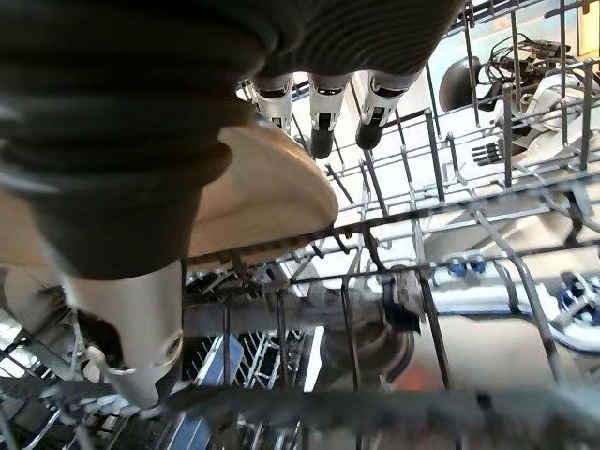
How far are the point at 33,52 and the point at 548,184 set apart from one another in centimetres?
15.6

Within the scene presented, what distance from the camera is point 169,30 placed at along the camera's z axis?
0.130 feet

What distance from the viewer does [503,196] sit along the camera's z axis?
0.396 ft

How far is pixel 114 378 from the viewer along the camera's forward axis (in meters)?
0.079

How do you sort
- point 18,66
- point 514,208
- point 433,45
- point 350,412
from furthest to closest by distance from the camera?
1. point 514,208
2. point 350,412
3. point 433,45
4. point 18,66

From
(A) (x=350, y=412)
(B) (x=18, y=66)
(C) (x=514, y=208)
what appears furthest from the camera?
(C) (x=514, y=208)

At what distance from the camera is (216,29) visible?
0.035 m

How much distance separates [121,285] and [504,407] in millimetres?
93

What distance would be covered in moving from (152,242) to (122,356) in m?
0.036

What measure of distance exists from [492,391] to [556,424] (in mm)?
15

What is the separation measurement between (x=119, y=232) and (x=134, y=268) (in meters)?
0.011

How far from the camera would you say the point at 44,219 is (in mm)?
52

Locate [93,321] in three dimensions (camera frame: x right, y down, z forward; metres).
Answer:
(-0.045, 0.019, 0.069)

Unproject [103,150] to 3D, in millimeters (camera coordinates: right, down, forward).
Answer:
(-29, -14, 46)

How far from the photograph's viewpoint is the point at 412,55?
0.200ft

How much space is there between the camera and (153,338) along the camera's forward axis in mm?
76

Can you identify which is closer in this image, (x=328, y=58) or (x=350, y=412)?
(x=328, y=58)

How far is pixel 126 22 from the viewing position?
0.037m

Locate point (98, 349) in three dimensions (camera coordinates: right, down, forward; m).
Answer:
(-0.046, 0.028, 0.074)

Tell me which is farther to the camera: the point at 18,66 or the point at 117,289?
the point at 117,289

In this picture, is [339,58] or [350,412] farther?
[350,412]

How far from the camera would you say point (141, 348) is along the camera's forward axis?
0.249ft
